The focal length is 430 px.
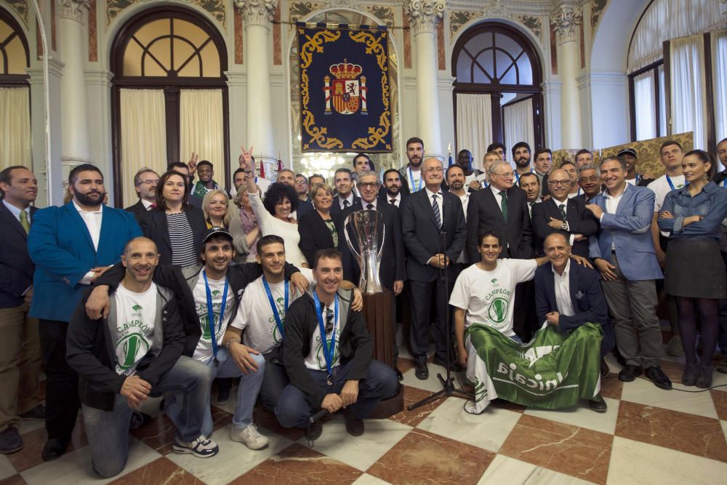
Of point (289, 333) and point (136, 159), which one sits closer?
point (289, 333)

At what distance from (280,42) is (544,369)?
6304 millimetres

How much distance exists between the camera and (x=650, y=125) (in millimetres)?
7113

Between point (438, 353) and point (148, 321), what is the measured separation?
6.15ft

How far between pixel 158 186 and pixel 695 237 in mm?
3167

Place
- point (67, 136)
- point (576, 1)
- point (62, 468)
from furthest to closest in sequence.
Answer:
point (576, 1)
point (67, 136)
point (62, 468)

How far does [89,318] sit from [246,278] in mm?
714

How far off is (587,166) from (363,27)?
5198 millimetres

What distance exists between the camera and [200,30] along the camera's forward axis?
6.82 m

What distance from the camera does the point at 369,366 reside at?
2.17 metres

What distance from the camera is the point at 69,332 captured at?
1.77 m

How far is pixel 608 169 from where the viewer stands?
2.75 metres

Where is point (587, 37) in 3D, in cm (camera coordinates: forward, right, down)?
(729, 376, -345)

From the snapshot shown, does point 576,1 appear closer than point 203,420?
No

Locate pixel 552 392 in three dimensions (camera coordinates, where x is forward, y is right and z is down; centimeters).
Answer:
(226, 98, 78)

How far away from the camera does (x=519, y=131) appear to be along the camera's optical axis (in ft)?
26.8

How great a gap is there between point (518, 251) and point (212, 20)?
20.0ft

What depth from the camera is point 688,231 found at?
259 cm

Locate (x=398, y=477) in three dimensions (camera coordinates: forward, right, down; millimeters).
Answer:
(1744, 139, 945)

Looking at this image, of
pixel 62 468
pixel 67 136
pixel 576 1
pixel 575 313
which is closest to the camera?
pixel 62 468

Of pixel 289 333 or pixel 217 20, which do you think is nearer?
pixel 289 333

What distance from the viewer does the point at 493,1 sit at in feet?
24.4

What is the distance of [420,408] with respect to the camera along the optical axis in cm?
236
